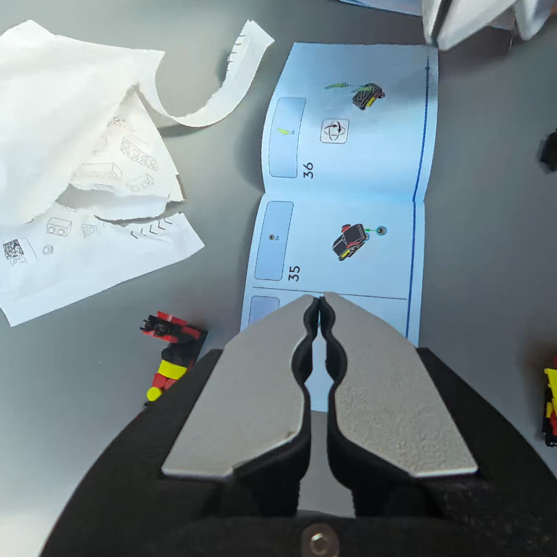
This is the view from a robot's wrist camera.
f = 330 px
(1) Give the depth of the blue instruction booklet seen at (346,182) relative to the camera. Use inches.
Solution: 8.4 in
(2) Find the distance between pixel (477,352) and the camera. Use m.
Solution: 0.170 m
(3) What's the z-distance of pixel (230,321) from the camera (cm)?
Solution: 20.9 cm
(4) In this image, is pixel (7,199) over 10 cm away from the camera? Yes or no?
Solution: Yes
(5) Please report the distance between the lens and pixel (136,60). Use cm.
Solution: 23.3 cm
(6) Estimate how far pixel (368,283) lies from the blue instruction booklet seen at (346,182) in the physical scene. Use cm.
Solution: 6.7 cm
